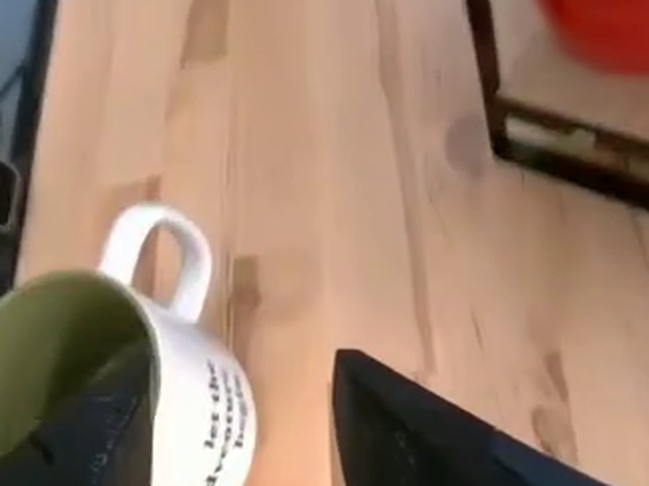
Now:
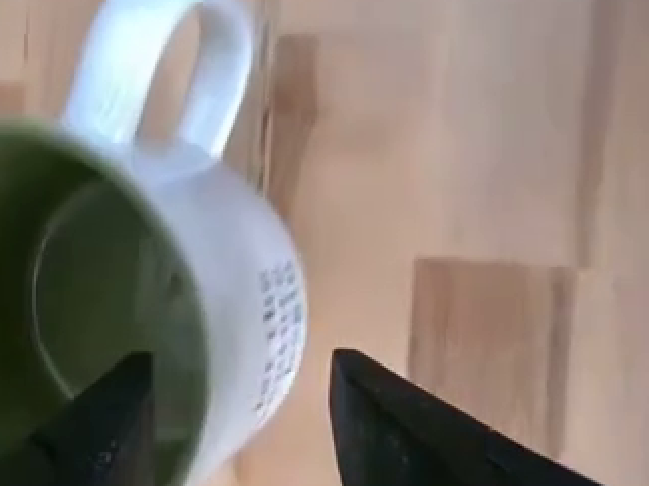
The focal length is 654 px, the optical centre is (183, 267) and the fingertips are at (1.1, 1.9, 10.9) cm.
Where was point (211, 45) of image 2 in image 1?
[187, 258]
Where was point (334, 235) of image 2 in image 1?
[275, 374]
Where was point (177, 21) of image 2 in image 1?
[155, 226]
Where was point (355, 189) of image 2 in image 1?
[285, 341]
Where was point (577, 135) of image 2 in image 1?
[411, 291]
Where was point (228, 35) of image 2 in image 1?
[194, 248]
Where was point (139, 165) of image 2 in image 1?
[141, 299]
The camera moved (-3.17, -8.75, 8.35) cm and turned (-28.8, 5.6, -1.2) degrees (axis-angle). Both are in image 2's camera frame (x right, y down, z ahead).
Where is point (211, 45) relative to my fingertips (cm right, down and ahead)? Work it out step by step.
Match in image 1: (187, 258)
Lens distortion: small
Corrected for the turn = (187, 258) rotated by (28.8, -5.6, 1.2) degrees = (121, -106)
Parallax in y = -106 − 45 = -151 px
Pixels from centre = -106 − 267 = -373 px
Depth = (focal length × move down − pixels from centre × move ahead) / parallax = (654 × (-8.75) − (-373) × 8.35) / (-151) = (-5722.5 − (-3114.55)) / (-151) = -2607.95 / (-151) = 17.3 cm
Right of the camera = (x − centre x) × depth / focal length = (211 − 183) × 17.3 / 654 = 0.7 cm
Down from the camera = (y − centre y) × depth / focal length = (45 − 267) × 17.3 / 654 = -5.9 cm
Offset = (right, down, depth) − fingertips = (0.7, -5.9, 17.3) − (1.1, 1.9, 10.9) = (-0.4, -7.8, 6.4) cm
If I closed now, would that point be between the fingertips? no
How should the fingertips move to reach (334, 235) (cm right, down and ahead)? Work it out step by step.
Match in image 1: (275, 374)
Lens distortion: small
Corrected for the turn = (275, 374) rotated by (28.8, -5.6, 1.2) degrees = (213, 37)
Parallax in y = 37 − 235 = -198 px
Pixels from centre = 37 − 267 = -230 px
Depth = (focal length × move down − pixels from centre × move ahead) / parallax = (654 × (-8.75) − (-230) × 8.35) / (-198) = (-5722.5 − (-1920.5)) / (-198) = -3802 / (-198) = 19.2 cm
Right of the camera = (x − centre x) × depth / focal length = (334 − 183) × 19.2 / 654 = 4.4 cm
Down from the camera = (y − centre y) × depth / focal length = (235 − 267) × 19.2 / 654 = -0.9 cm
Offset = (right, down, depth) − fingertips = (4.4, -0.9, 19.2) − (1.1, 1.9, 10.9) = (3.3, -2.8, 8.3) cm
If I closed now, would that point be between the fingertips? no
